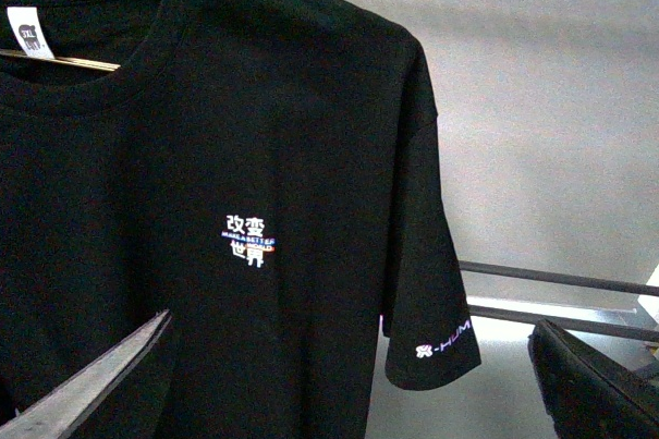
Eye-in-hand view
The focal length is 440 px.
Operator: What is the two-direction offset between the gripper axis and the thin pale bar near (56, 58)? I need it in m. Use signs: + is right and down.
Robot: [-0.165, -0.036]
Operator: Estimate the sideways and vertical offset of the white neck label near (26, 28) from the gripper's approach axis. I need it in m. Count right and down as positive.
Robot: [-0.177, -0.052]
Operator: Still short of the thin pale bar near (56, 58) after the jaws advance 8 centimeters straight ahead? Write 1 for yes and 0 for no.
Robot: 1
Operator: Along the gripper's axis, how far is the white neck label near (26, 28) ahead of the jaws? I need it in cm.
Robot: 20.6
